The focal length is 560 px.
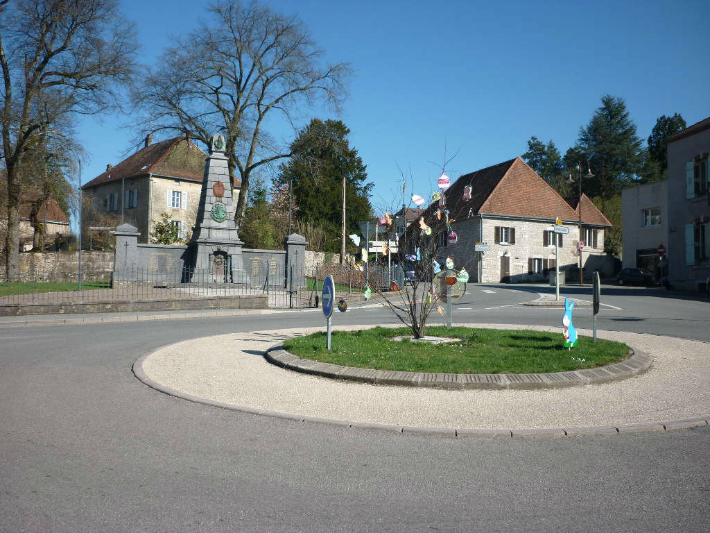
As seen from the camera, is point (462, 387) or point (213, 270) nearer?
point (462, 387)

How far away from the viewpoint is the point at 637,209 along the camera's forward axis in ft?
156

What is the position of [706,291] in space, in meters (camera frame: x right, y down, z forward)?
(19.25, 1.39, 30.81)

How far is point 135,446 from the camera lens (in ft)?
15.1

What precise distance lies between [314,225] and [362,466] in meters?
49.1

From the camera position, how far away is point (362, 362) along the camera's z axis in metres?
7.62

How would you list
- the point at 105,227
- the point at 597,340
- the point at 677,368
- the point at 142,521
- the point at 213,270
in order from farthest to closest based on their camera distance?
the point at 105,227
the point at 213,270
the point at 597,340
the point at 677,368
the point at 142,521

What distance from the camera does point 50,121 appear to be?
94.0 ft

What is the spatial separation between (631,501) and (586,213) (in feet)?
182

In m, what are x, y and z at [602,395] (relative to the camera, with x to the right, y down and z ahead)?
(2.72, 1.43, 6.20)

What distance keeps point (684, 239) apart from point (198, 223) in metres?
28.0

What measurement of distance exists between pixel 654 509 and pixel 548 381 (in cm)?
320

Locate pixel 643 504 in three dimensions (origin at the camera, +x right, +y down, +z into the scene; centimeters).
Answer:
(179, 148, 348)

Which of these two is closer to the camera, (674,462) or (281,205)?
(674,462)

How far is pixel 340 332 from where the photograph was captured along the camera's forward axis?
10953 mm

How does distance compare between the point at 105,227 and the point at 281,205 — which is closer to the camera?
the point at 105,227

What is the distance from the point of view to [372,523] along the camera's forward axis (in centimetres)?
326

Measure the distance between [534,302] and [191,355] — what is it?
16504 millimetres

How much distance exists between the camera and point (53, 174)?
32625 mm

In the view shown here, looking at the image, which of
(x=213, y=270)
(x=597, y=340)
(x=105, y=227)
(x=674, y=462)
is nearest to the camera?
(x=674, y=462)

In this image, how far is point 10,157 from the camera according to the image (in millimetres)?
29234

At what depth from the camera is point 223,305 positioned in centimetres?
2017

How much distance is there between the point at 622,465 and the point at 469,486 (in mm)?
1264
